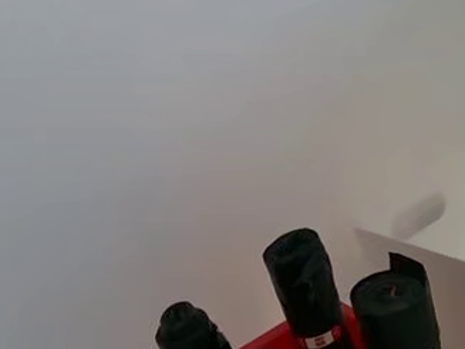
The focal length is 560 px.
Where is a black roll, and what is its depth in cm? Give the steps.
Pixel: (296, 259)
Edge pixels: (296, 335), (341, 318)
Size in pixels = √((341 − 296)² + (335 − 318)²) = 48 px
True size ≈ 3.6 cm
Distance from the camera = focal length × true size / size in pixels = 560 × 3.6 / 48 = 42.0 cm
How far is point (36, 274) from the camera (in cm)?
47.1
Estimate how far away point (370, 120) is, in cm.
60.4
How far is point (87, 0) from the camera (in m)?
0.45
